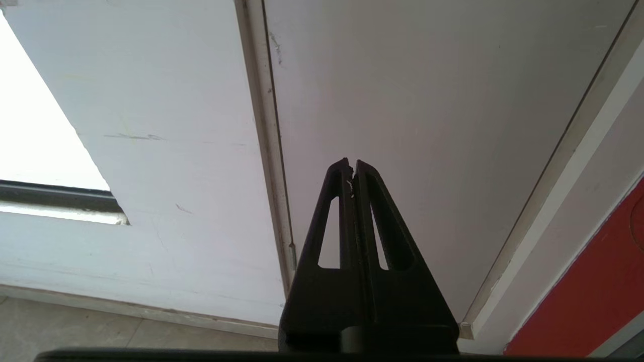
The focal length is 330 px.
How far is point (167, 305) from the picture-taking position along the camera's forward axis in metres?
1.163

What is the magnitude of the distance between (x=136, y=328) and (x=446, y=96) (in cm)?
130.5

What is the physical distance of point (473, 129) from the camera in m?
0.570

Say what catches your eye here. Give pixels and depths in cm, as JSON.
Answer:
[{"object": "white door", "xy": [427, 126], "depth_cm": 57.9}]

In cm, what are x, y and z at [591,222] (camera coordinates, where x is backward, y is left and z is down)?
(-61.7, -50.3, 7.0)

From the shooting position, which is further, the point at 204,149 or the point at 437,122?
the point at 204,149

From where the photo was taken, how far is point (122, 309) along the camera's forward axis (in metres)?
1.219

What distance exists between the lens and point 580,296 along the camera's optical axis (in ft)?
2.142

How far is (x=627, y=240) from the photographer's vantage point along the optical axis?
1.817 feet

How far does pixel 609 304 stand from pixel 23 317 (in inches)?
71.27

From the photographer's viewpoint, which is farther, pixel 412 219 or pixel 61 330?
pixel 61 330

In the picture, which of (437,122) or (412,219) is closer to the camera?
(437,122)

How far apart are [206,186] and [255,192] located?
4.45 inches

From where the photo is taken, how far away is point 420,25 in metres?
0.476

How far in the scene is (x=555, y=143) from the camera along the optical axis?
564 millimetres

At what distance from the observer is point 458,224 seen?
0.723m

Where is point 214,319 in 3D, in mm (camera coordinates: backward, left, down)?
(-1152, 387, 471)

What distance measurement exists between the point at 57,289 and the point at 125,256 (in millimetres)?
510
